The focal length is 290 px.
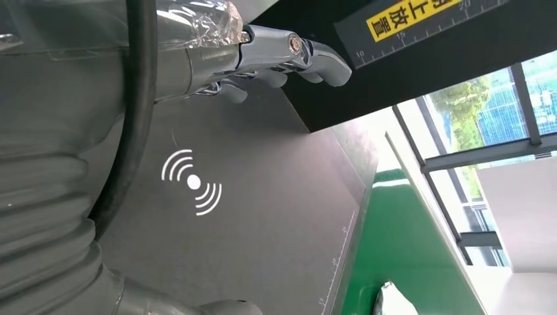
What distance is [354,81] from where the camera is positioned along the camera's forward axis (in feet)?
0.94
